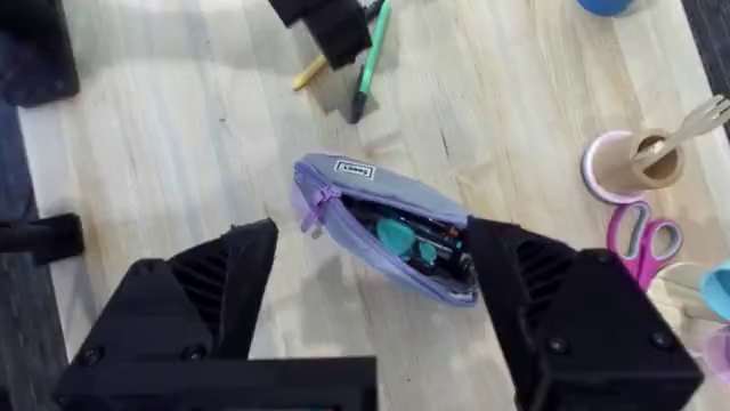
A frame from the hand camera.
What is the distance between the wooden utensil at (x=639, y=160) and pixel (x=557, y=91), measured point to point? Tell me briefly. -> 4.9 inches or so.
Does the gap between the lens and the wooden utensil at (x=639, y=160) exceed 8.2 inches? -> Yes
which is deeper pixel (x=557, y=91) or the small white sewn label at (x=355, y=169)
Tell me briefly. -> I'd go with pixel (x=557, y=91).
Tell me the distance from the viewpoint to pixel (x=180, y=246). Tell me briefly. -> Close to 17.9 inches.
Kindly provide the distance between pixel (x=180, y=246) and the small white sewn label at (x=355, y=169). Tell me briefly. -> I get 8.5 inches.
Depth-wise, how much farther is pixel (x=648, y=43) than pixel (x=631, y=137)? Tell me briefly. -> Roughly 2.8 inches farther from the camera.
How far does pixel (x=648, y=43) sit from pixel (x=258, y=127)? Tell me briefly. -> Straight line: 18.1 inches.
